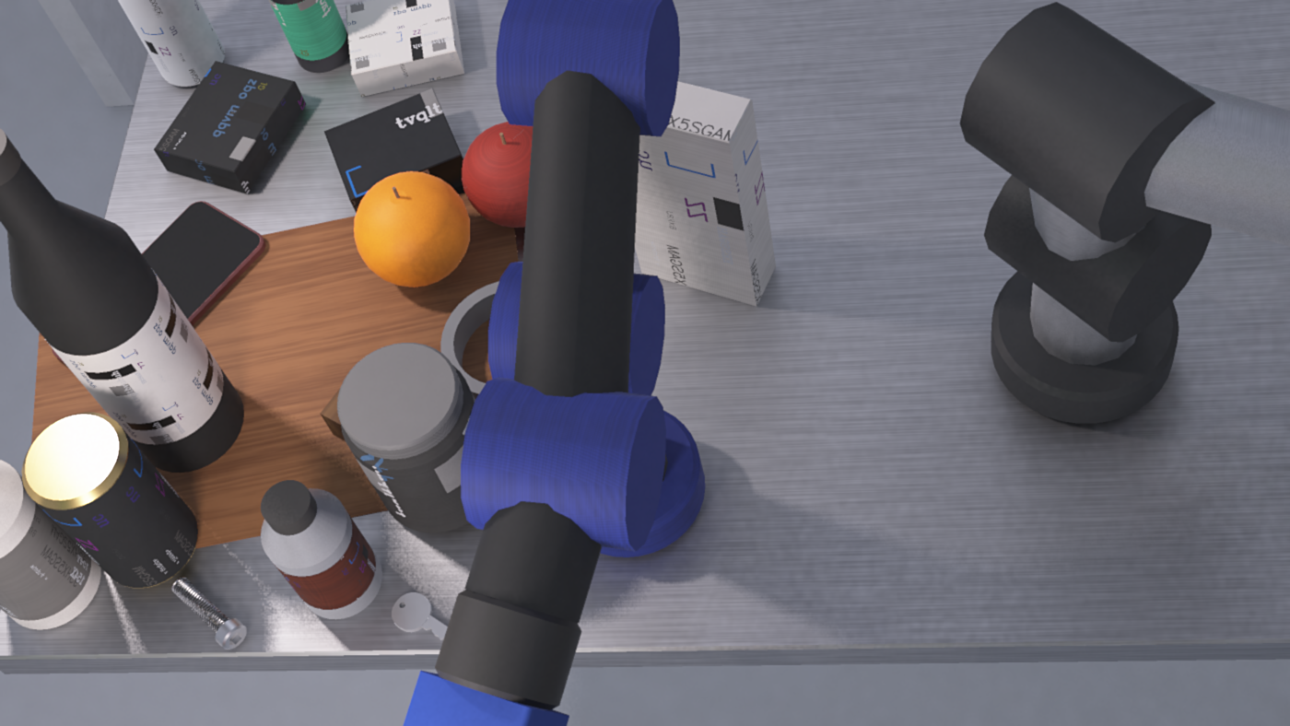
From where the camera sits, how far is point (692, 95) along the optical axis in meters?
1.006

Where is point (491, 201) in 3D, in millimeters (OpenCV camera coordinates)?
(-105, -111, 1150)

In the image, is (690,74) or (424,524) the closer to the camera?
(424,524)

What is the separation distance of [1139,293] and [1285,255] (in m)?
0.211

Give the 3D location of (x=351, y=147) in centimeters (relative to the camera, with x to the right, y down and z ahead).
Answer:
(-21.3, -15.6, 121.6)

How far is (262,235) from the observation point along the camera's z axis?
1.227m

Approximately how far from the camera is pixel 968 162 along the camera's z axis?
116.8 cm

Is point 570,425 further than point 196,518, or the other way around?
point 196,518

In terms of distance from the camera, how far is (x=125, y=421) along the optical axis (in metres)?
1.072

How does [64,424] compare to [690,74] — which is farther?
[690,74]

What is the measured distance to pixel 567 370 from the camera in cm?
77.9

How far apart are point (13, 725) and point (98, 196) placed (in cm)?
82.9

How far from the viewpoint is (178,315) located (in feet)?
3.440

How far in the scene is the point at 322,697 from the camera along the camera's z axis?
203.5 cm

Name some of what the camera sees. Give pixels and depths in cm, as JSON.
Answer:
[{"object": "jar", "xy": [409, 432], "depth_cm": 98.5}, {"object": "box", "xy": [705, 198], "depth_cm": 104.5}]

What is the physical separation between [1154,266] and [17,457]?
178.6cm

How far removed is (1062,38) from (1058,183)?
0.073 m

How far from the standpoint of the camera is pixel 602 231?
0.810 metres
